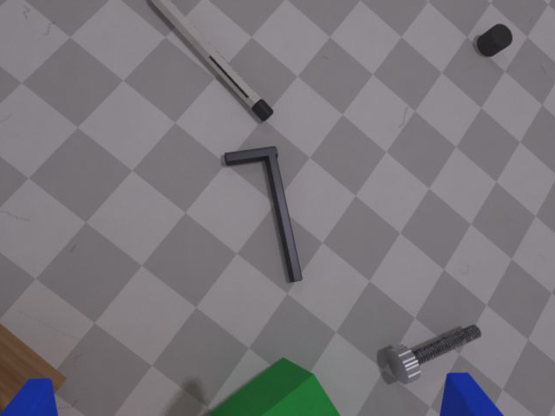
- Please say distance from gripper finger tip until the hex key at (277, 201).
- 14.3 centimetres
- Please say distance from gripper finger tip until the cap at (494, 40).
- 27.9 centimetres
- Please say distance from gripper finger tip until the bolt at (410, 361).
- 15.2 centimetres
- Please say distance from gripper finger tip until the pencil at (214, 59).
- 18.7 centimetres
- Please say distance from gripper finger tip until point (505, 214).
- 23.8 centimetres
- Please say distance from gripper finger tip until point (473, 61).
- 27.6 centimetres
